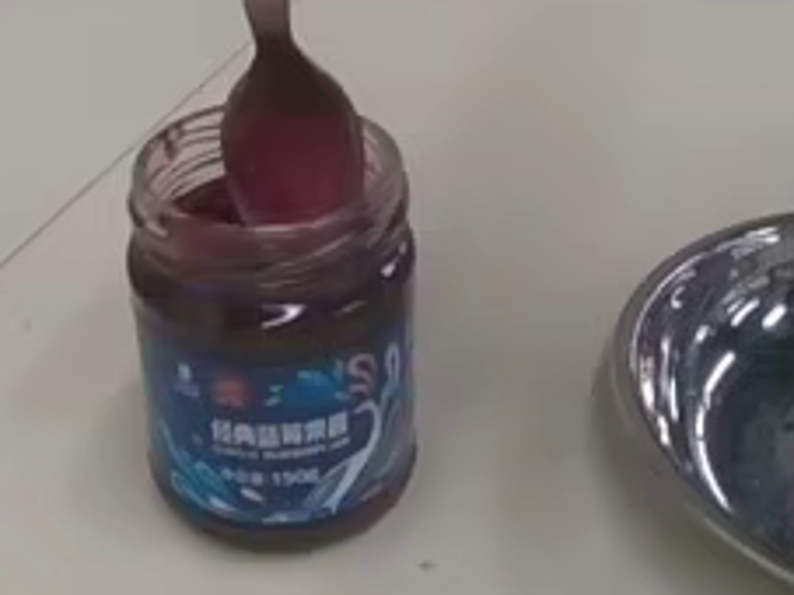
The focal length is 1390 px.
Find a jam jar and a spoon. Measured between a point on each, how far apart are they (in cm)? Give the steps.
Jam jar: pixel (271, 330), depth ≈ 24.6 cm
Spoon: pixel (271, 50), depth ≈ 26.0 cm
Gap in the image plane ≈ 5.2 cm
Depth gap = 26.0 − 24.6 = 1.4 cm
Straight-line distance = √(gap in the image plane² + depth gap²) = √(5.2² + 1.4²) = 5.4 cm
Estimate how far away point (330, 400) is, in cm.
25.6
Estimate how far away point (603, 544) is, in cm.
28.2
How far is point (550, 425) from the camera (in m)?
0.311
